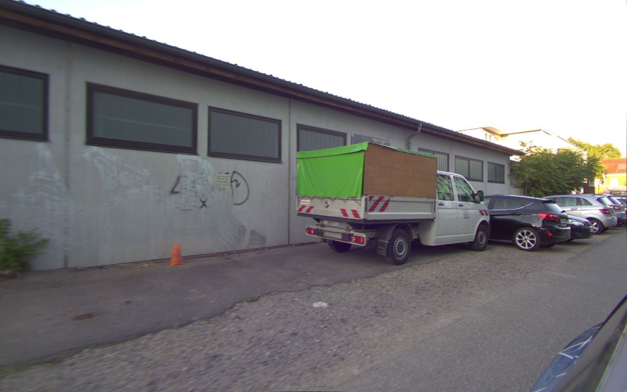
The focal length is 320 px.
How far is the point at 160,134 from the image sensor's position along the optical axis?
20.3 feet

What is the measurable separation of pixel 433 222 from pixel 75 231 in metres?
6.71

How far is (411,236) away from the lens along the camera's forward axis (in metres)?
6.40

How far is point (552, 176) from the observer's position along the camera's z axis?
59.6 ft

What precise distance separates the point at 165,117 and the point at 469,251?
24.6 ft

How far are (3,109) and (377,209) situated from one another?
235 inches

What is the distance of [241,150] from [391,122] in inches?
228

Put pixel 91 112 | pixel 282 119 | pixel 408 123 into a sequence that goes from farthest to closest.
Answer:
pixel 408 123
pixel 282 119
pixel 91 112

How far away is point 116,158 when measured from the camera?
18.6 feet

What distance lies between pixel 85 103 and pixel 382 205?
5.31 m

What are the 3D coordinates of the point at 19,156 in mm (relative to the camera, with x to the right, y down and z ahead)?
(-4345, -519, 4854)

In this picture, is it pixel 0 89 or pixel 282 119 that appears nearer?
pixel 0 89

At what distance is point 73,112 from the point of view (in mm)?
5298

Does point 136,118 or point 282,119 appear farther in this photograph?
point 282,119

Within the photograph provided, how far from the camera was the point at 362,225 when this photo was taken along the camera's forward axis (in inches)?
233

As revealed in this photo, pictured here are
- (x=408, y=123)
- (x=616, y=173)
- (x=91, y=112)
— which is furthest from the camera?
(x=616, y=173)

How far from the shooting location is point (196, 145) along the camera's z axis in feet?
21.8

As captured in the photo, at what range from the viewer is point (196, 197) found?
21.7ft

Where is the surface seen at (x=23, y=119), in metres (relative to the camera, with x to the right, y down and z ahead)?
(-4.33, -1.06, 4.91)

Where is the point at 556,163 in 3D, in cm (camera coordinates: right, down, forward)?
(1376, -156, 1806)

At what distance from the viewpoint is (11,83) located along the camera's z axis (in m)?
4.84

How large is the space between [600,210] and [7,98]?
59.9 feet

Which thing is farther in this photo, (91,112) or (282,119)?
(282,119)
